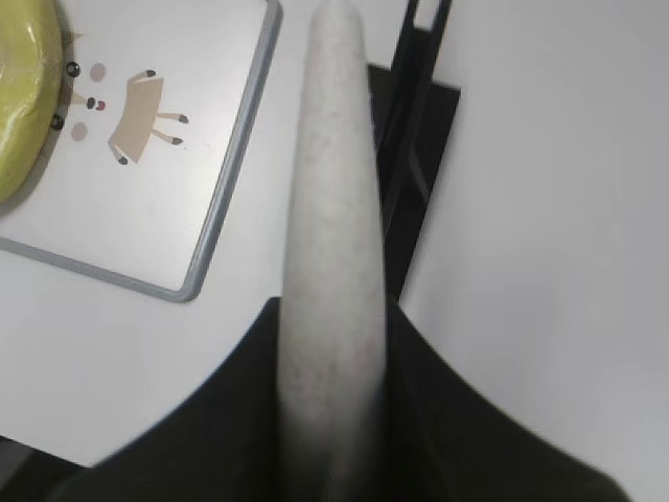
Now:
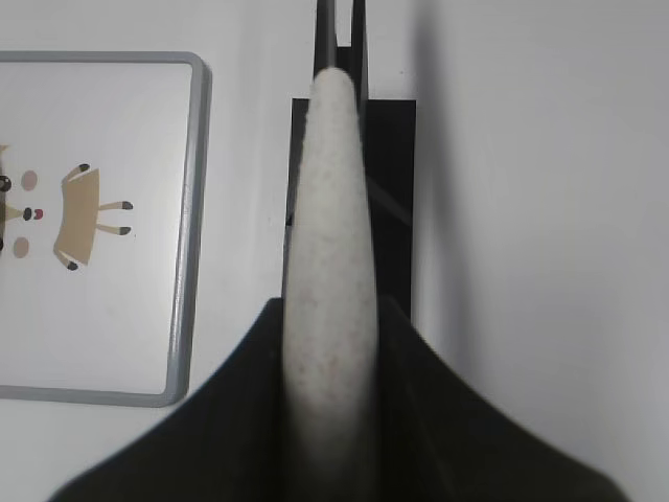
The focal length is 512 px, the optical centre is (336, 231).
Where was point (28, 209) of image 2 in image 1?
[92, 99]
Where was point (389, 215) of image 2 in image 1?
[416, 190]
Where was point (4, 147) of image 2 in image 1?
[80, 35]
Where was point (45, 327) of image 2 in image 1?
[87, 209]
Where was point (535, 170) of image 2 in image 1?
[550, 182]
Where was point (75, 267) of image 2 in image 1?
[126, 162]
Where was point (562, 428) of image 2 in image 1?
[509, 402]
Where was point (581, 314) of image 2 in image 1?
[552, 314]
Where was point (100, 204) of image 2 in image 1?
[159, 111]
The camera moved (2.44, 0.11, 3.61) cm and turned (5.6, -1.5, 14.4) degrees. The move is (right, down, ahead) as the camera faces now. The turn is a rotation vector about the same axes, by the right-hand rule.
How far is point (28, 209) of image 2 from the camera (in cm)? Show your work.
Same point in image 1: (92, 99)
Lens distortion: small
With the camera's turn undone = (92, 99) rotated by (-5.6, 1.5, -14.4) degrees = (93, 213)
Shift in x = 93 - 28 = 65 px
Pixels from centre = 93 - 336 = -243 px
Depth = (focal length * move right - pixels from centre * move ahead) / shift = (512 * 2.44 - (-243) * 3.61) / 65 = (1249.28 - (-877.23)) / 65 = 2126.51 / 65 = 32.7 cm
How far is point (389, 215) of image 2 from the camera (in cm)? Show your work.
Same point in image 1: (416, 190)
Lens distortion: small
With the camera's turn undone = (416, 190) rotated by (-5.6, 1.5, -14.4) degrees = (423, 219)
Shift in x = 423 - 389 = 34 px
Pixels from centre = 423 - 336 = 87 px
Depth = (focal length * move right - pixels from centre * move ahead) / shift = (512 * 2.44 - 87 * 3.61) / 34 = (1249.28 - 314.07) / 34 = 935.21 / 34 = 27.5 cm
